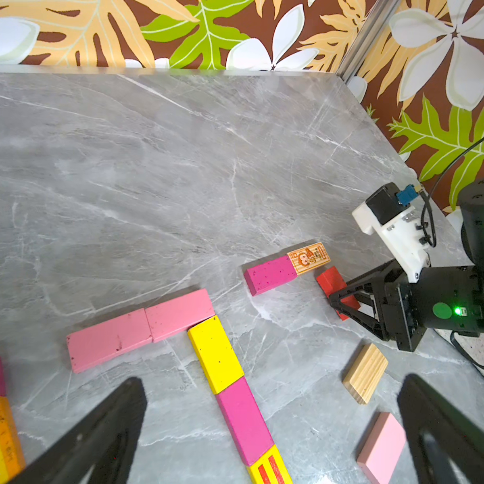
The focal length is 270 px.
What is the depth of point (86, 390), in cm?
22.1
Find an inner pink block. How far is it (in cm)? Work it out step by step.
Position in the image: (382, 451)
Opposite edges: (366, 441), (399, 457)
Size in pixels = √((399 - 366)² + (457 - 441)²) = 37 px
Actual size ≈ 3.8 cm
Depth = focal length · actual size / size in pixels = 270 · 3.8 / 37 = 27.7 cm
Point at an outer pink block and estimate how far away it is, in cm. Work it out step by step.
Position in the image: (236, 402)
Opposite edges: (229, 429), (261, 414)
Size in pixels = √((261 - 229)² + (429 - 414)²) = 35 px
Actual size ≈ 3.0 cm
Depth = focal length · actual size / size in pixels = 270 · 3.0 / 35 = 23.1 cm
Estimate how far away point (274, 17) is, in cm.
48.8
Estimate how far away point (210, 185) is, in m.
0.362
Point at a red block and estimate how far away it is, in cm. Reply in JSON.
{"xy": [330, 281], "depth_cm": 35.0}
